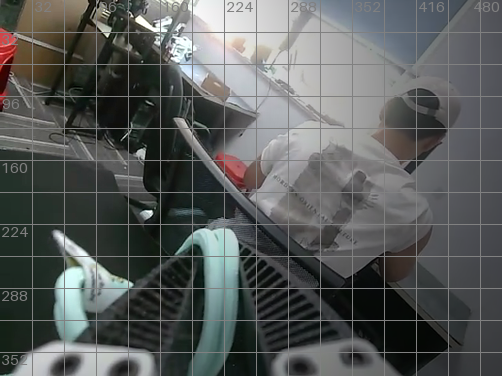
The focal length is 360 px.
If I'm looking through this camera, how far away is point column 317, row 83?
7.0 feet
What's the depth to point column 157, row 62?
6.2 feet
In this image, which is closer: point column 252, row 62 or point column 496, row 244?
Point column 496, row 244
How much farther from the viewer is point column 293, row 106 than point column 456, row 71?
1.6 feet
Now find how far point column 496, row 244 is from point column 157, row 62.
6.1 feet
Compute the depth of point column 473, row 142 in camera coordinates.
5.4 feet
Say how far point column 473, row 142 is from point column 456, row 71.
1.1 feet
